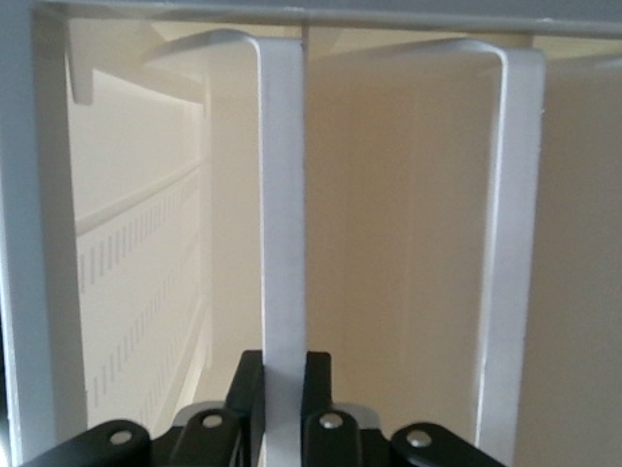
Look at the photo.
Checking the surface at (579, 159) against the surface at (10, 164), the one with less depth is the surface at (10, 164).
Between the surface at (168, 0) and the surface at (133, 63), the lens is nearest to the surface at (168, 0).
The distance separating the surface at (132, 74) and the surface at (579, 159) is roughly 16.9 centimeters.
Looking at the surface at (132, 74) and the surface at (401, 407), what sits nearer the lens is the surface at (132, 74).
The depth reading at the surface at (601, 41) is 13.9 centimeters.
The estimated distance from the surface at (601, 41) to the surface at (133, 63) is 15.3 centimeters.
